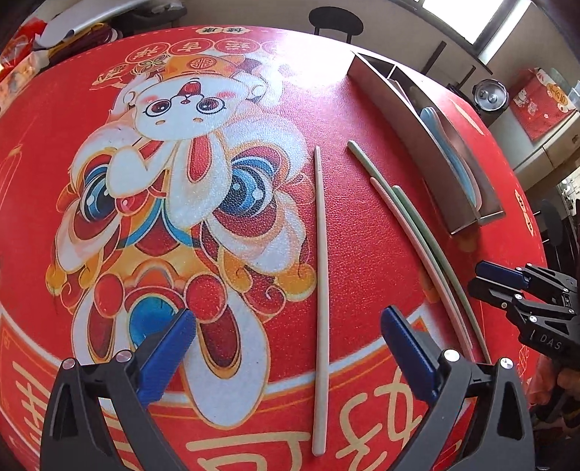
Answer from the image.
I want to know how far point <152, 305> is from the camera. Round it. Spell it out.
Eleven centimetres.
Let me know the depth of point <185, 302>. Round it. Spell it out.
Twelve centimetres.
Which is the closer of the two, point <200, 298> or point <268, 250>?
Point <200, 298>.
